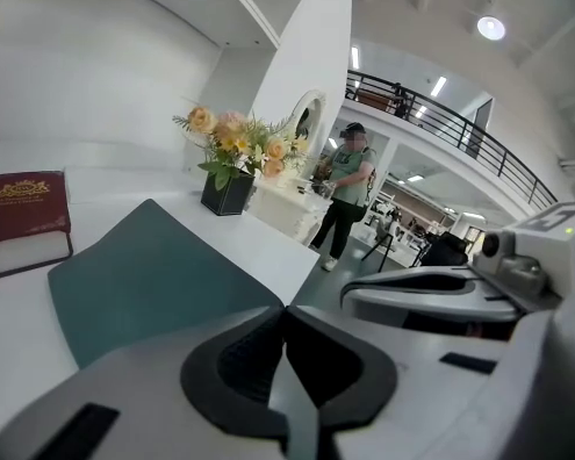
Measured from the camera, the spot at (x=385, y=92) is 3.3 metres away.
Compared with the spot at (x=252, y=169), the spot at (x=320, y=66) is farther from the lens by 0.7 metres.
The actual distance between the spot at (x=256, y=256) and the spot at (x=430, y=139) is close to 4.5 metres.
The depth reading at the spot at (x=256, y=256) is 0.4 metres.
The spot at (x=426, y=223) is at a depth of 3.9 metres.
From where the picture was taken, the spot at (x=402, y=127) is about 3.1 metres away.
